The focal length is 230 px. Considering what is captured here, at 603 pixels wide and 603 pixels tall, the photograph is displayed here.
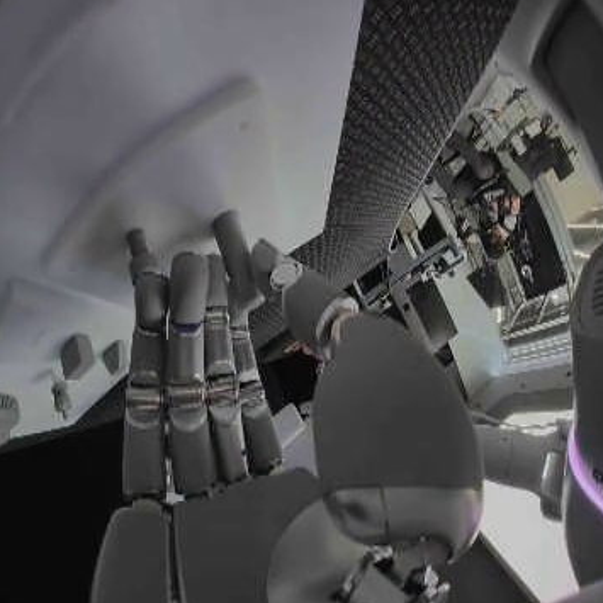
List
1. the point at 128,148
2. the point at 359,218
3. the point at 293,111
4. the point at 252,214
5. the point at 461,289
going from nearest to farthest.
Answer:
1. the point at 128,148
2. the point at 293,111
3. the point at 252,214
4. the point at 359,218
5. the point at 461,289

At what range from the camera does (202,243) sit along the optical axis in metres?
0.131

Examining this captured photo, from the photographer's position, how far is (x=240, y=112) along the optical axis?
0.081 metres

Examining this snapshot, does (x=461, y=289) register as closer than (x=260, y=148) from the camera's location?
No

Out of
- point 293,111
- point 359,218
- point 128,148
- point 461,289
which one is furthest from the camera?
point 461,289

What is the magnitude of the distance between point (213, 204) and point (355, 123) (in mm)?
97

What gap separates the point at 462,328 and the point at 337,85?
152.08 inches

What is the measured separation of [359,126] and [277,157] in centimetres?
6.3

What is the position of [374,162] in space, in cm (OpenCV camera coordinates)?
(6.3, -9.7, 18.3)

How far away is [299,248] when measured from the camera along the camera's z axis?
247 mm

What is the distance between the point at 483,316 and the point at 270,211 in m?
3.943

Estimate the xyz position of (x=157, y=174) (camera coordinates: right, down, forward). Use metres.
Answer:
(-0.056, -0.042, 0.076)

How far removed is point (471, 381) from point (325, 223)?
4.120m

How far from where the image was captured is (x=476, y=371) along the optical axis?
3049 mm

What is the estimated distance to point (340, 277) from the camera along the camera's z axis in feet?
1.569

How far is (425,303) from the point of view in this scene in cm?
125.9

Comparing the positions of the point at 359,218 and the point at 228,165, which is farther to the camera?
the point at 359,218

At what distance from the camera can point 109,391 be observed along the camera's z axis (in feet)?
0.709

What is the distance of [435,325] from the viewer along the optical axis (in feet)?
3.987

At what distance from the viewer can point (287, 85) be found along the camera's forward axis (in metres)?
0.082

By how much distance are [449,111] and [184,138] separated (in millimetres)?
218

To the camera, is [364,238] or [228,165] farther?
[364,238]

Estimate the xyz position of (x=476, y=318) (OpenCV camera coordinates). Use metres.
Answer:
(2.678, 0.130, 2.951)
